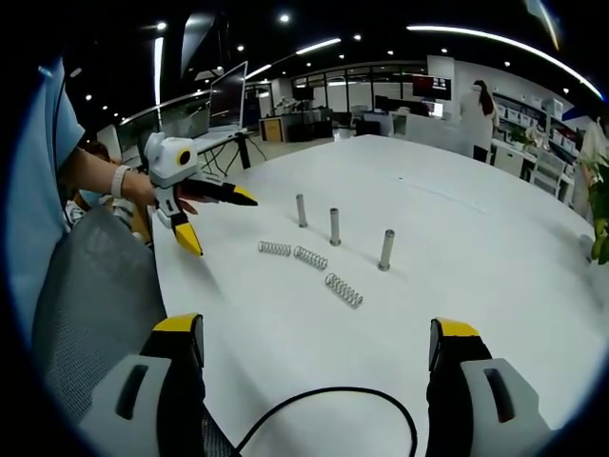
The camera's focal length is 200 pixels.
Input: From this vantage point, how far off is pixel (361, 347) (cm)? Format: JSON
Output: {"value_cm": 17.1}
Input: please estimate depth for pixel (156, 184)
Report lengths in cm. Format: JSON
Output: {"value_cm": 22.9}
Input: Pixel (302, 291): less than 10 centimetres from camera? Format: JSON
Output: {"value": false}
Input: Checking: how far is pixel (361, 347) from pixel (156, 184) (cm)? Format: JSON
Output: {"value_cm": 34.2}
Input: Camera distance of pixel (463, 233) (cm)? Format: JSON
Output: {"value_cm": 29.2}
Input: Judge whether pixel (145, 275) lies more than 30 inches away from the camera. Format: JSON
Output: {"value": false}
